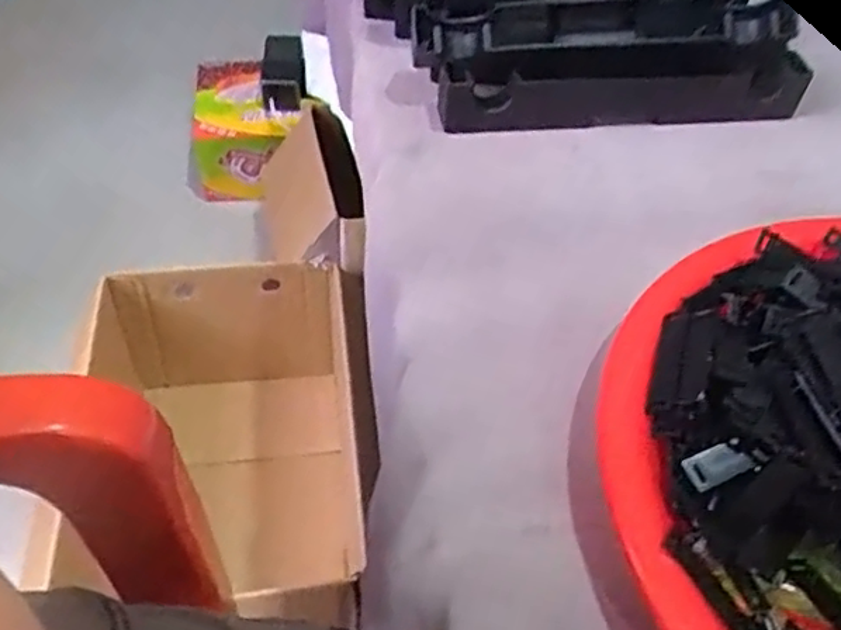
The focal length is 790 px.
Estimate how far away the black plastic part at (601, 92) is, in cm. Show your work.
Endpoints: (437, 99), (807, 87)
True span ≈ 20.1 cm
Apparent span = sqrt((807 - 437)^2 + (99 - 87)^2) = 370 px
Depth = focal length * true span / apparent span = 790 * 20.1 / 370 = 42.9 cm
